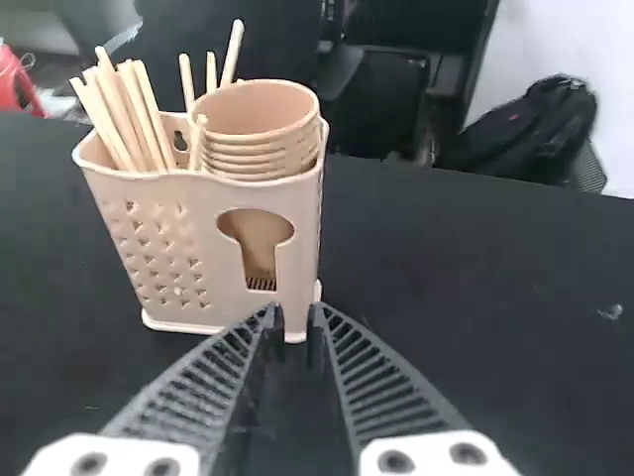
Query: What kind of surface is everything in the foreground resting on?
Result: It is all resting on a plain black tabletop.
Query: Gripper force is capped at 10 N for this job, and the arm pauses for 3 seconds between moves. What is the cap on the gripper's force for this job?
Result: The gripper force is capped at 10 N.
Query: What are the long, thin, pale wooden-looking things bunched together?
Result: Chopsticks or thin sticks
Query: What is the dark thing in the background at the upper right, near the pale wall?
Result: A black bag, possibly a backpack
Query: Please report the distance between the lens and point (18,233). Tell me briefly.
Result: The depth is 42.7 centimetres.
